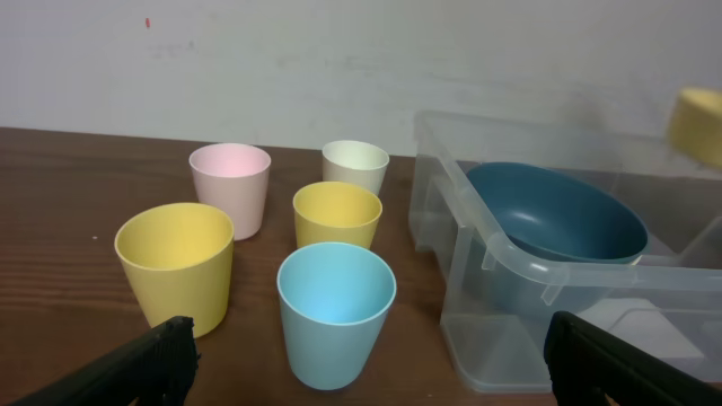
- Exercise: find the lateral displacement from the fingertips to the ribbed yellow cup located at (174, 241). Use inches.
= 6.0 to the left
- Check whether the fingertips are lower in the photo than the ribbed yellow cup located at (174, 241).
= yes
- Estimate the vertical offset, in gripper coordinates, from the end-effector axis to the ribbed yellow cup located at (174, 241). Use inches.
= 3.3 down
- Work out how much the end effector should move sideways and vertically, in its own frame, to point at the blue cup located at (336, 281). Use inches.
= 0.8 to the left and 4.0 down
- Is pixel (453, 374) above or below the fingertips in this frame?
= below
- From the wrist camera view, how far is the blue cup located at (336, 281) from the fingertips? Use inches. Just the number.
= 7.2
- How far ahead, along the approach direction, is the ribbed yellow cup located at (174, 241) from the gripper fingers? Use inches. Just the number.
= 7.0
